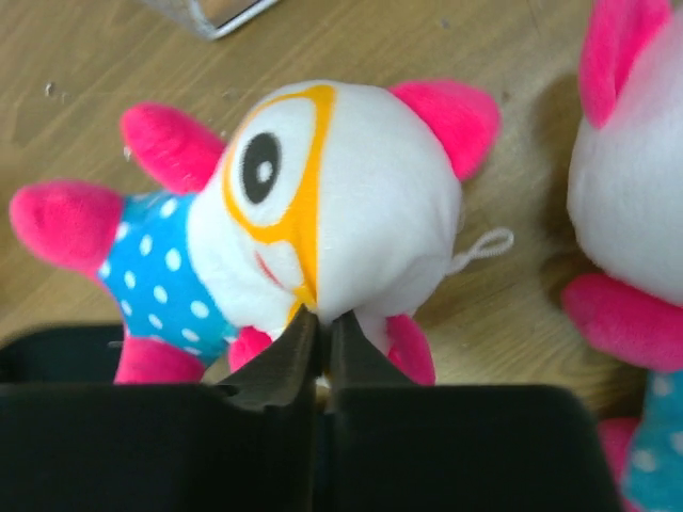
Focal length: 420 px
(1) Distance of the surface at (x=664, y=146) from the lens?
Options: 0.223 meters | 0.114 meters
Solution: 0.114 meters
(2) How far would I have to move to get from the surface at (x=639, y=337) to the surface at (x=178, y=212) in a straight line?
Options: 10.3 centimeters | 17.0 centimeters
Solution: 17.0 centimeters
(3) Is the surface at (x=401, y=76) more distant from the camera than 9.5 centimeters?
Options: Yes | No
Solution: Yes
